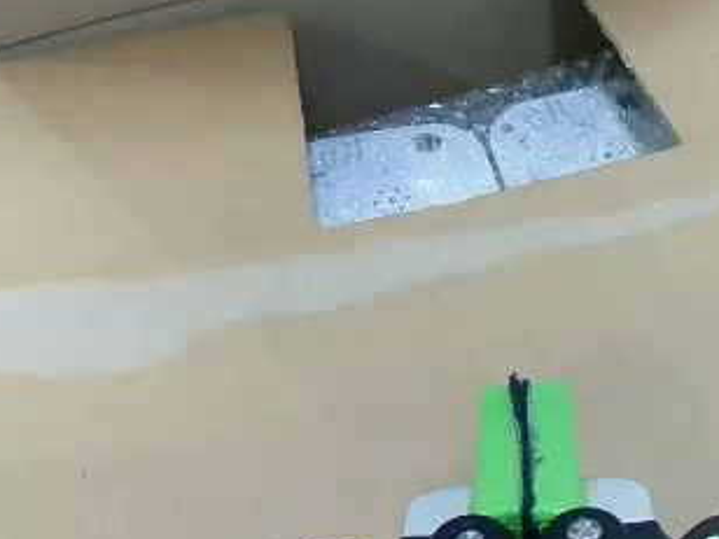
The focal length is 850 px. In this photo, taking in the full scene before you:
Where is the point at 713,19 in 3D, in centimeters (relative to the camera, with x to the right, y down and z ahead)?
(11.4, -8.0, 24.9)

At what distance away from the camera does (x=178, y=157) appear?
0.244 m

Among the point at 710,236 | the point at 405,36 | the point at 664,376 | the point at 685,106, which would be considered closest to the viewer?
the point at 664,376

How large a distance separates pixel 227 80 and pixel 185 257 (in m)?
0.077

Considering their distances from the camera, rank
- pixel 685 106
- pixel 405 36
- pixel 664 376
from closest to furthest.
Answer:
1. pixel 664 376
2. pixel 685 106
3. pixel 405 36

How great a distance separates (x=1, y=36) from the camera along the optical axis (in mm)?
292

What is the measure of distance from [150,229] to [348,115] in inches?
5.65

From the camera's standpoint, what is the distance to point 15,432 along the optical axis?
18.7 cm

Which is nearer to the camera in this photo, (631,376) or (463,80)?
(631,376)

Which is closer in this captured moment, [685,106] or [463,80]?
[685,106]

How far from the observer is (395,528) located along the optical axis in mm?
149

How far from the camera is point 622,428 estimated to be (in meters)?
0.154

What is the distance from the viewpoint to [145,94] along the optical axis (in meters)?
0.268

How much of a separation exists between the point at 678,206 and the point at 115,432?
5.62 inches

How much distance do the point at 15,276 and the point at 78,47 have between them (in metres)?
0.113

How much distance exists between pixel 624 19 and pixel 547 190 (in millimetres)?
85

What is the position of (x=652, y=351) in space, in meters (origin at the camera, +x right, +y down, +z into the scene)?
(0.059, 0.017, 0.164)

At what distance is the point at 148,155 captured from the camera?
247 mm

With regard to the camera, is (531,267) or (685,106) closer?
(531,267)

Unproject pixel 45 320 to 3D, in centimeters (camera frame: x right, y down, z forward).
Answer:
(-8.1, 1.4, 20.9)

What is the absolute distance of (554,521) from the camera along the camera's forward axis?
10.6 centimetres

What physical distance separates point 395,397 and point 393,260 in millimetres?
47

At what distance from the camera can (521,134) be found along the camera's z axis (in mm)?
274
